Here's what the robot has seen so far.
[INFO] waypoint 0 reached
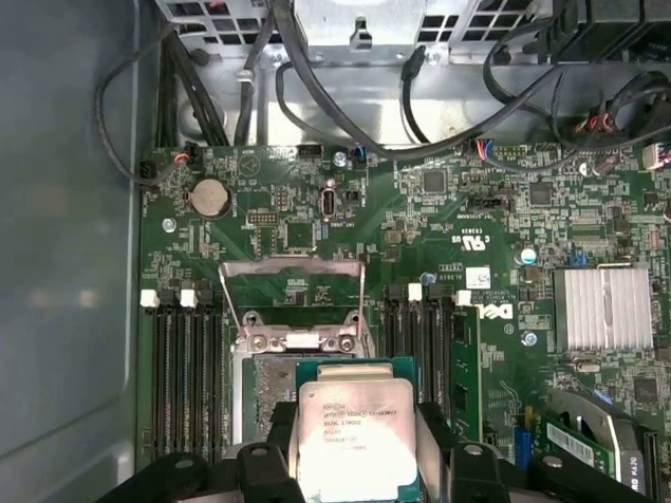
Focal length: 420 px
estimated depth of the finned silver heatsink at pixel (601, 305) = 21cm
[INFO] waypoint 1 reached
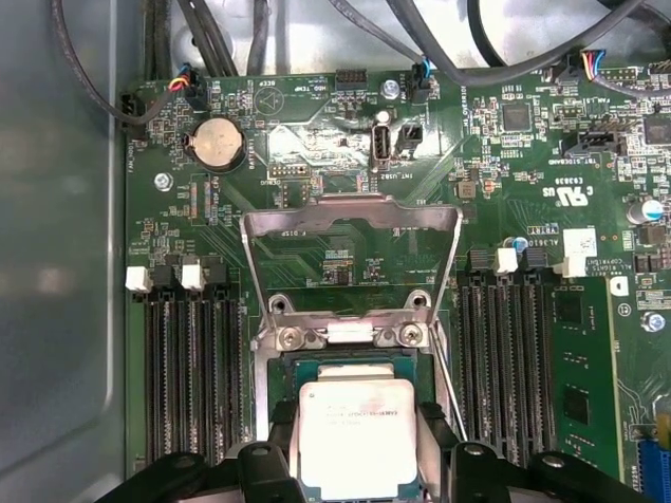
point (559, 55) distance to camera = 17cm
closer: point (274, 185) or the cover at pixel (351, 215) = The cover at pixel (351, 215)
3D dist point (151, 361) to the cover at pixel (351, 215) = 11cm
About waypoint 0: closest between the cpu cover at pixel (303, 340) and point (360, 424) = Point (360, 424)
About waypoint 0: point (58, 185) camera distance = 17cm
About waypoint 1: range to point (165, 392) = 16cm
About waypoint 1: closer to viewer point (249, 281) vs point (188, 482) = Point (188, 482)
